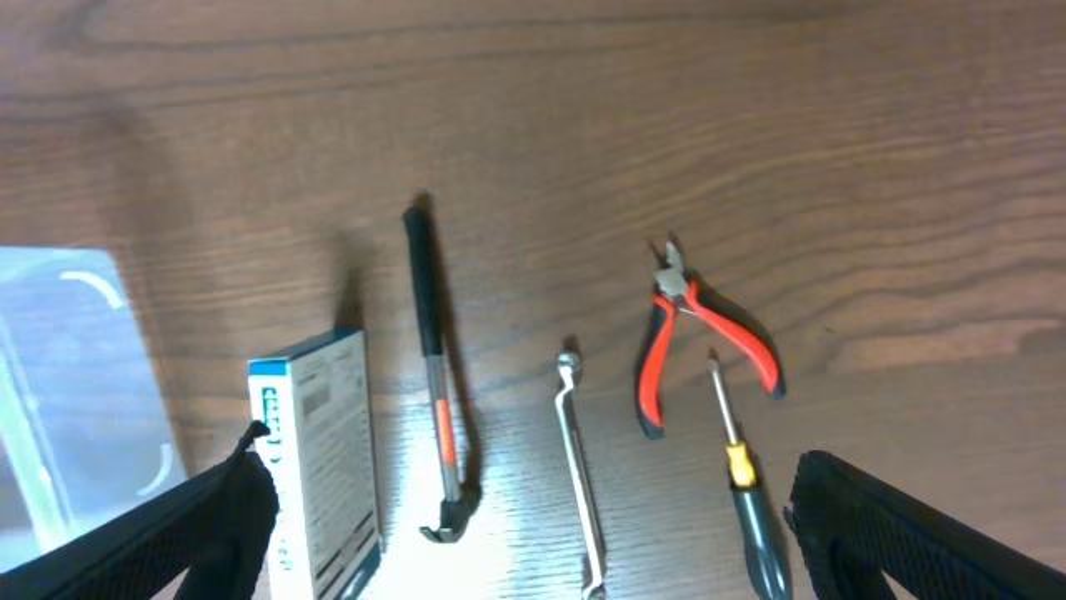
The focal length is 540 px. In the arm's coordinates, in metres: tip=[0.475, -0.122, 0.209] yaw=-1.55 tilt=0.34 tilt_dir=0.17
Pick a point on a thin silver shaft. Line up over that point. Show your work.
Thin silver shaft: at (717, 367)
Spot straight below the gripper: (550, 323)
Offset right in the image ~ 0.094 m
Offset up in the image ~ -0.024 m
Image right, in the arm's axes = (cos(yaw), sin(yaw)) = (cos(-1.55), sin(-1.55)) = (0.021, -1.000)
Image up, in the arm's axes = (-sin(yaw), cos(yaw)) = (1.000, 0.021)
Move = offset right * image right + offset up * image up = 0.094 * (0.021, -1.000) + (-0.024) * (1.000, 0.021) = (-0.022, -0.095) m
Goal = tip + move = (0.475, -0.122) + (-0.022, -0.095) = (0.453, -0.217) m
Distance to move = sqrt((-0.022)**2 + (-0.095)**2) = 0.098 m
Lined up already (within 0.02 m)? 0.098 >= 0.02, so no
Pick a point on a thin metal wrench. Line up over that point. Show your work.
Thin metal wrench: at (568, 359)
Spot straight below the gripper: (550, 323)
Offset right in the image ~ 0.010 m
Offset up in the image ~ -0.019 m
Image right, in the arm's axes = (cos(yaw), sin(yaw)) = (cos(-1.55), sin(-1.55)) = (0.021, -1.000)
Image up, in the arm's axes = (-sin(yaw), cos(yaw)) = (1.000, 0.021)
Move = offset right * image right + offset up * image up = 0.010 * (0.021, -1.000) + (-0.019) * (1.000, 0.021) = (-0.019, -0.010) m
Goal = tip + move = (0.475, -0.122) + (-0.019, -0.010) = (0.456, -0.132) m
Distance to move = sqrt((-0.019)**2 + (-0.010)**2) = 0.021 m
Lined up already (within 0.02 m)? 0.021 >= 0.02, so no
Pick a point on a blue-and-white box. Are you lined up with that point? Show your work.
Blue-and-white box: at (308, 377)
Spot straight below the gripper: (550, 323)
Offset right in the image ~ -0.116 m
Offset up in the image ~ -0.019 m
Image right, in the arm's axes = (cos(yaw), sin(yaw)) = (cos(-1.55), sin(-1.55)) = (0.021, -1.000)
Image up, in the arm's axes = (-sin(yaw), cos(yaw)) = (1.000, 0.021)
Move = offset right * image right + offset up * image up = -0.116 * (0.021, -1.000) + (-0.019) * (1.000, 0.021) = (-0.021, 0.116) m
Goal = tip + move = (0.475, -0.122) + (-0.021, 0.116) = (0.454, -0.006) m
Distance to move = sqrt((-0.021)**2 + 0.116**2) = 0.118 m
Lined up (within 0.02 m)? 0.118 >= 0.02, so no
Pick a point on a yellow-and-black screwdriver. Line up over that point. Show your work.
Yellow-and-black screwdriver: at (763, 544)
Spot straight below the gripper: (550, 323)
Offset right in the image ~ 0.120 m
Offset up in the image ~ -0.121 m
Image right, in the arm's axes = (cos(yaw), sin(yaw)) = (cos(-1.55), sin(-1.55)) = (0.021, -1.000)
Image up, in the arm's axes = (-sin(yaw), cos(yaw)) = (1.000, 0.021)
Move = offset right * image right + offset up * image up = 0.120 * (0.021, -1.000) + (-0.121) * (1.000, 0.021) = (-0.118, -0.123) m
Goal = tip + move = (0.475, -0.122) + (-0.118, -0.123) = (0.357, -0.245) m
Distance to move = sqrt((-0.118)**2 + (-0.123)**2) = 0.170 m
Lined up already (within 0.02 m)? 0.170 >= 0.02, so no
